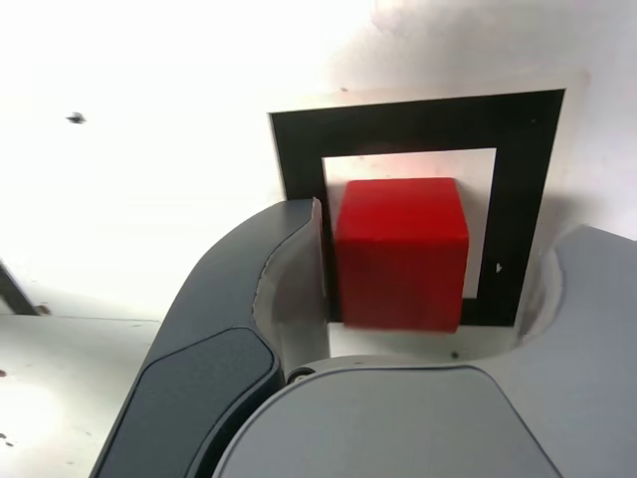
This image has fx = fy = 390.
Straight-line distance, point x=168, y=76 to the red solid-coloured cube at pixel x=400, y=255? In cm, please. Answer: About 10.3 cm.
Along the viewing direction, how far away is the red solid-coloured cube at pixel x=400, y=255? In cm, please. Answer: About 11.6 cm.
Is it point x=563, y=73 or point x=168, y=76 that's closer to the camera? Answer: Point x=563, y=73.
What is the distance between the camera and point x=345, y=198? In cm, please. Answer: About 13.9 cm.
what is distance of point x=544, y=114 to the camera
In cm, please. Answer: About 12.6 cm.
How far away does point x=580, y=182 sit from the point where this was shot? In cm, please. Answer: About 13.6 cm.
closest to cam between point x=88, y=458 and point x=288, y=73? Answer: Point x=288, y=73.
